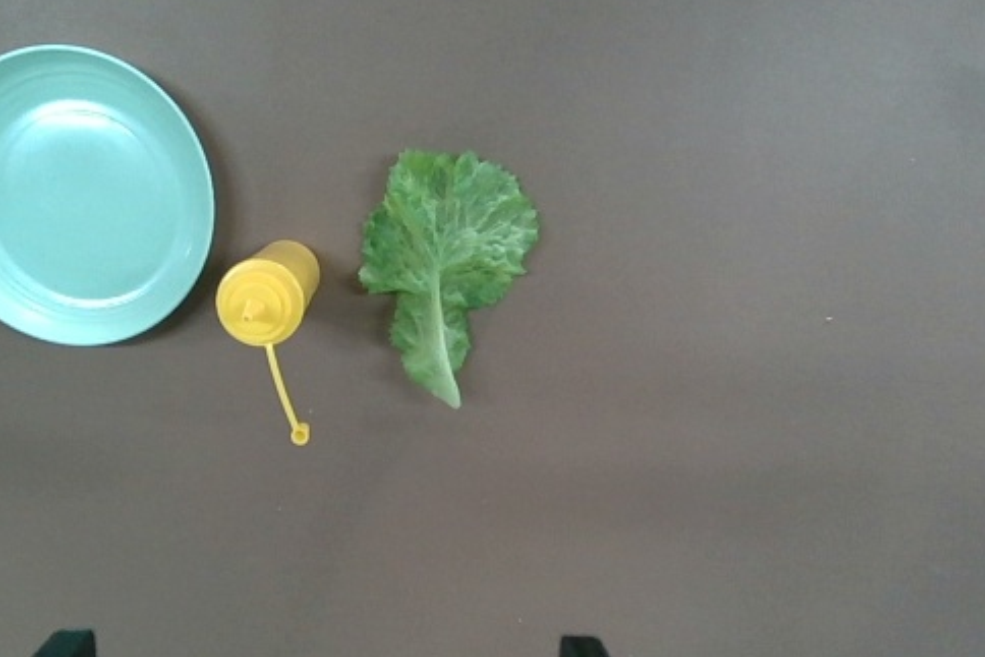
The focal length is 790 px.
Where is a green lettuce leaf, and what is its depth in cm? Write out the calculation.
Location: (452, 230)
Opposite edges: (396, 347), (485, 162)
Size in the image = sqrt((485 - 396)^2 + (347 - 162)^2) = 205 px
Actual size ≈ 14.1 cm
Depth = focal length * actual size / size in the image = 790 * 14.1 / 205 = 54.3 cm
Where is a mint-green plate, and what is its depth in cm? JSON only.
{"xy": [68, 192], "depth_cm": 54.7}
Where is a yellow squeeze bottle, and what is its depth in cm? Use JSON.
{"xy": [267, 291], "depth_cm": 41.5}
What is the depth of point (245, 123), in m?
0.537
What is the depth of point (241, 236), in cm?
55.7
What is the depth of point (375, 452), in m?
0.595
